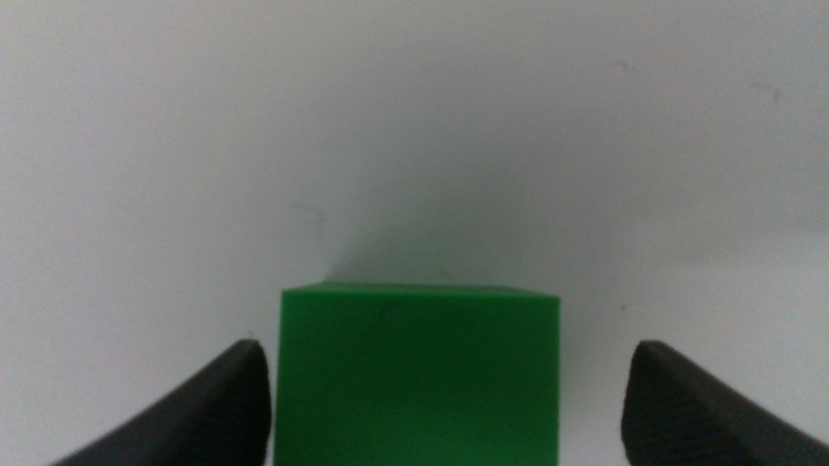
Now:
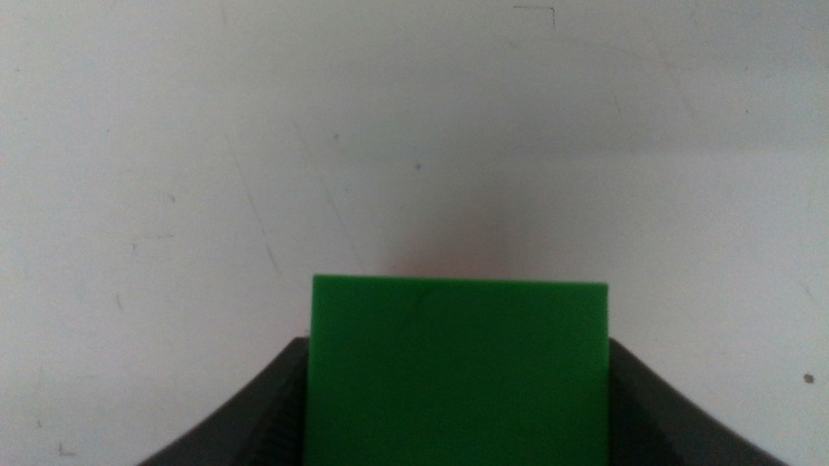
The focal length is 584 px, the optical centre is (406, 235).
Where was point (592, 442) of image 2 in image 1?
on the gripper
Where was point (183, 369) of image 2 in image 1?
out of view
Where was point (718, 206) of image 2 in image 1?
out of view
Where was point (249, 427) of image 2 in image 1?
on the gripper
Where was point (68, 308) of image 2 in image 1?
out of view
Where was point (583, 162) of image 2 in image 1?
out of view
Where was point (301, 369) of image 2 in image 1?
on the gripper
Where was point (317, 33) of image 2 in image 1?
out of view
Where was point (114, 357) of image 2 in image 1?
out of view
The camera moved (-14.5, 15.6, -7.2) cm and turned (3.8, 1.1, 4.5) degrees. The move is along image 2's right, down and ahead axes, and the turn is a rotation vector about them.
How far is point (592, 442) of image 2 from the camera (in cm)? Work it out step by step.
Same point in image 1: it moves with the camera, so can't triangulate
Estimated depth ≈ 9.9 cm
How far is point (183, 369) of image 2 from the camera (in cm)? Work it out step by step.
Same point in image 1: out of view, so can't triangulate
Estimated depth ≈ 18.9 cm
